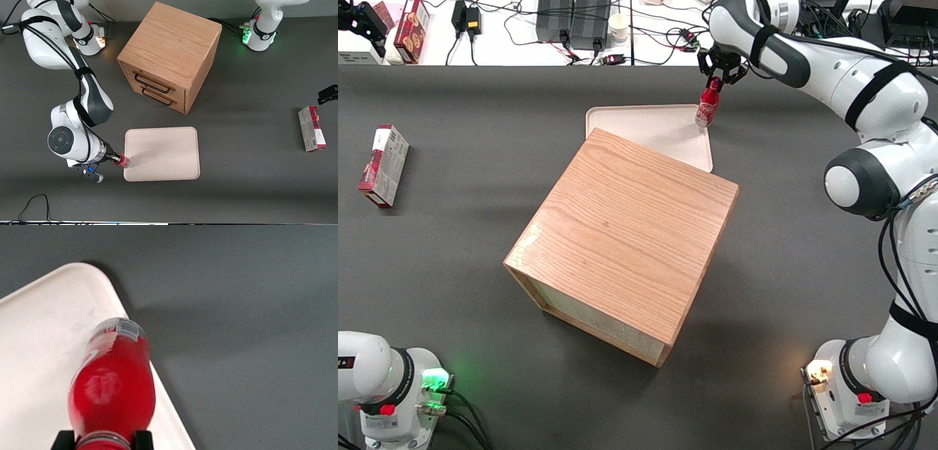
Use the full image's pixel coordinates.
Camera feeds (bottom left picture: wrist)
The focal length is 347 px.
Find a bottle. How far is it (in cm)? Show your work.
Location: (110, 390)
Edges: (68, 409), (147, 428)
Size in the image = √((147 − 68)² + (428 − 409)²) = 81 px
Physical size ≈ 4.1 cm
Distance from the camera = focal length × physical size / size in the image = 347 × 4.1 / 81 = 17.6 cm
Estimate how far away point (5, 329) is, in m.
0.34
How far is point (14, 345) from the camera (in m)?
0.34
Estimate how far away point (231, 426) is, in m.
0.34
